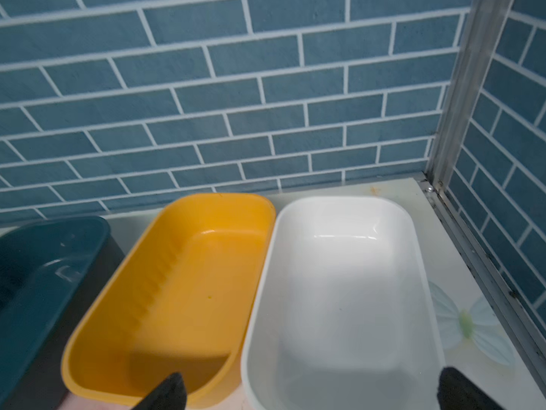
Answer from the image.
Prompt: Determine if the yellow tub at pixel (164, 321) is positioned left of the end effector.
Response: yep

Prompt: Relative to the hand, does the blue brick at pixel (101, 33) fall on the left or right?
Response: Easy: left.

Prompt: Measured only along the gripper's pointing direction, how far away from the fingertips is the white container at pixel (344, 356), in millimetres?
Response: 131 millimetres from the fingertips.

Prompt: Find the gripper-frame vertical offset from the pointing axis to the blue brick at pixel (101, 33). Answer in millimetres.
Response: In the gripper's frame, the vertical correction needed to align with the blue brick at pixel (101, 33) is 154 millimetres up.

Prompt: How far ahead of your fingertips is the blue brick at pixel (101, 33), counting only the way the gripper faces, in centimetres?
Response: 33.3 centimetres ahead.

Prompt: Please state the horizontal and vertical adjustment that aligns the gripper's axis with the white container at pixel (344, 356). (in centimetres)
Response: Shift 4.1 centimetres to the right and 14.6 centimetres down.

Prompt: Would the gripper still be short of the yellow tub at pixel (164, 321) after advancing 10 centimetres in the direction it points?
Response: yep

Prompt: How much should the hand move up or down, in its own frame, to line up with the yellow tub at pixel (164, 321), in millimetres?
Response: The up/down move of the end effector in its own frame that lines it up with the yellow tub at pixel (164, 321) is 139 millimetres down.

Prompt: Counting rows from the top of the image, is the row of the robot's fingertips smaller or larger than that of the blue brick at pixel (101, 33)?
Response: The row number is larger for the robot's fingertips.

